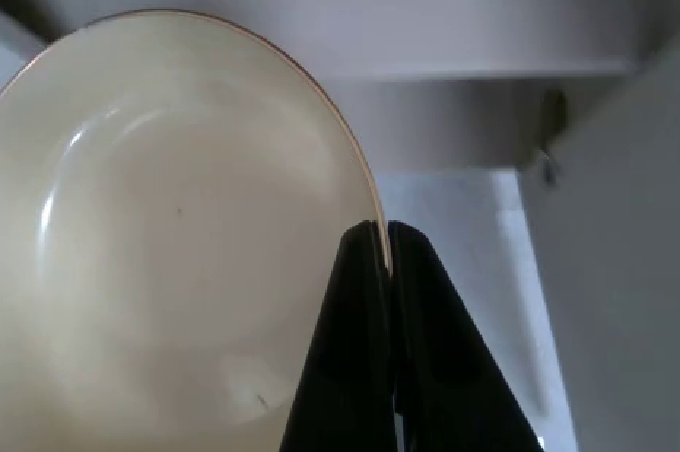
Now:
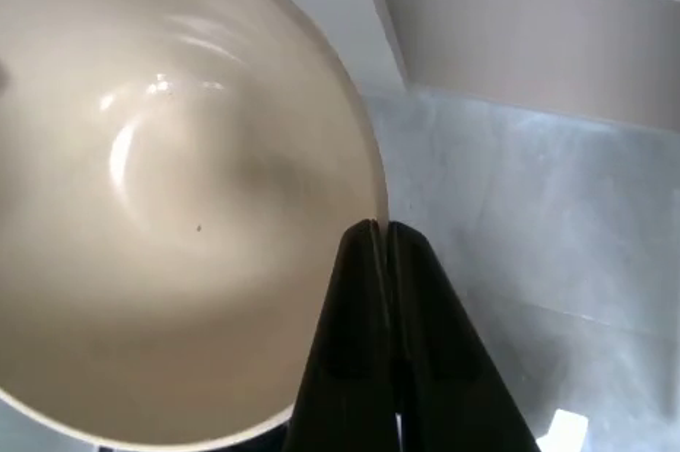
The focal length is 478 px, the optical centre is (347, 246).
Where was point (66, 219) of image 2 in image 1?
out of view
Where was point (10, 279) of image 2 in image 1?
out of view
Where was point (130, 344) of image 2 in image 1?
out of view
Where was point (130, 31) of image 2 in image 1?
out of view
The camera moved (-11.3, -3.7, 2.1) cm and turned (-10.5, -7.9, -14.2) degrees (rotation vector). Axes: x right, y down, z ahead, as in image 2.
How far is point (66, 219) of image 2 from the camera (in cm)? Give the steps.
Same point in image 1: out of view, so can't triangulate
Estimated depth ~ 18.2 cm
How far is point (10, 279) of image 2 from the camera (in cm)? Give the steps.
Same point in image 1: out of view, so can't triangulate
Estimated depth ~ 16.9 cm
